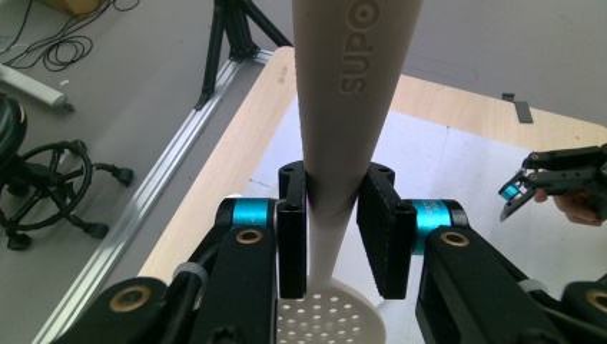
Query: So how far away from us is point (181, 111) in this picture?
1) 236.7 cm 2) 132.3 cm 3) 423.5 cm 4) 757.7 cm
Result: 2
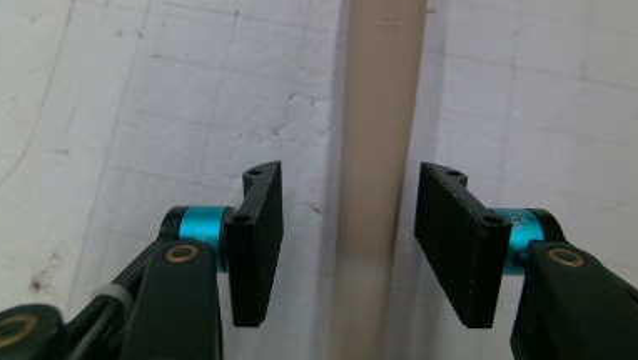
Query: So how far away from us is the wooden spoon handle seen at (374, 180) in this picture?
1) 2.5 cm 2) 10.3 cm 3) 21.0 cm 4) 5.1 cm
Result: 2
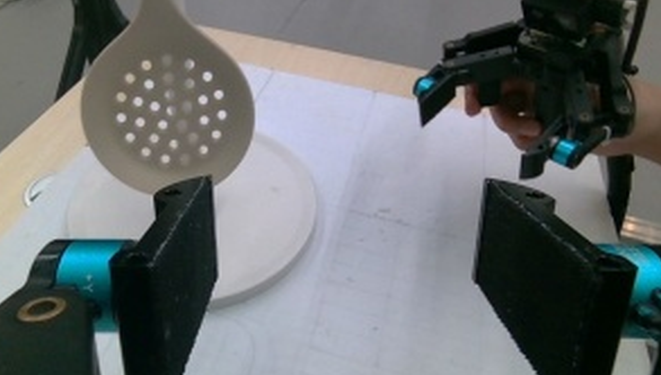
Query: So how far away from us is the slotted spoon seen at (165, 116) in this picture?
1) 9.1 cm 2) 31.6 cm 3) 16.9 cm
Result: 2
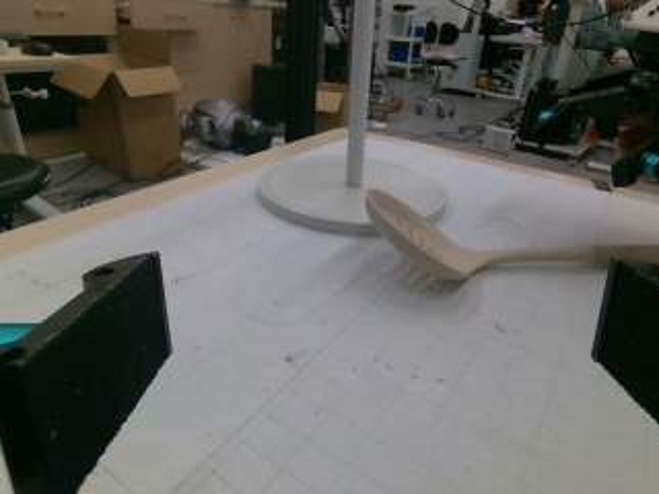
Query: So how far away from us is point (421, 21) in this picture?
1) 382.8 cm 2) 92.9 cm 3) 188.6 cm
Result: 1
